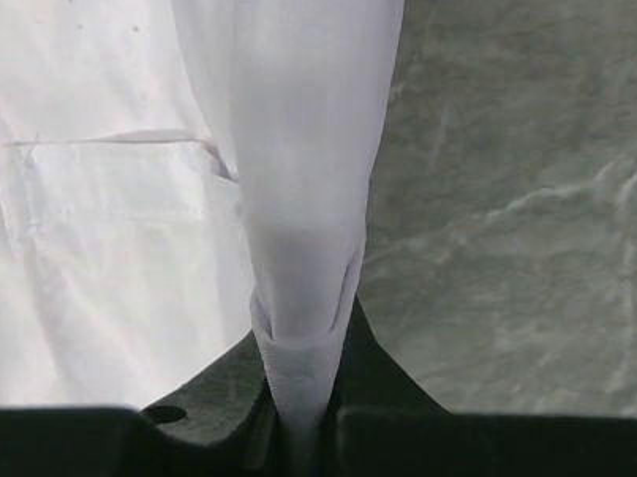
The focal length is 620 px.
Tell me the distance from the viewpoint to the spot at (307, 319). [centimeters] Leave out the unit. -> 12
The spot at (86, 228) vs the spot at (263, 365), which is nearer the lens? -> spot at (263, 365)
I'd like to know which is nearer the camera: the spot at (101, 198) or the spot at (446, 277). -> spot at (101, 198)
